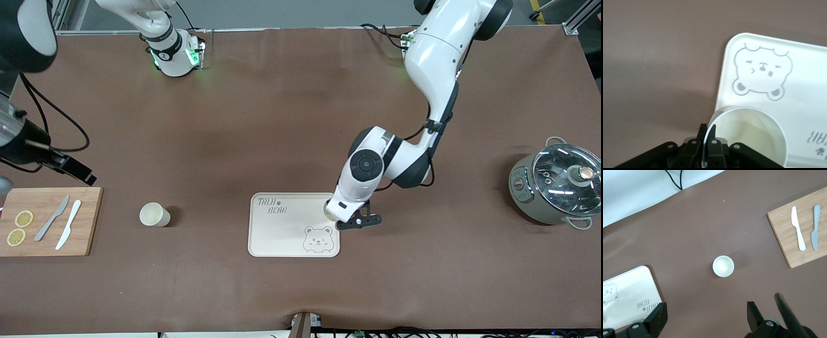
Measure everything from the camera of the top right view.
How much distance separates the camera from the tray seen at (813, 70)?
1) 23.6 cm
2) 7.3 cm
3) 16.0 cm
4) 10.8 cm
1
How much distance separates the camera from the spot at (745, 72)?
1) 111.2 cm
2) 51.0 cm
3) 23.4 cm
3
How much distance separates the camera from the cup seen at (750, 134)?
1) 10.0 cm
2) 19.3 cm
2
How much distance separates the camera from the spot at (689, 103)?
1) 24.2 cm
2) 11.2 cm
1
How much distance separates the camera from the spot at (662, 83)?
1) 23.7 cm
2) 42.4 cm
1
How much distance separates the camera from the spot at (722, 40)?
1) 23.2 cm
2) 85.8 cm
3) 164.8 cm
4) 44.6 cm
1
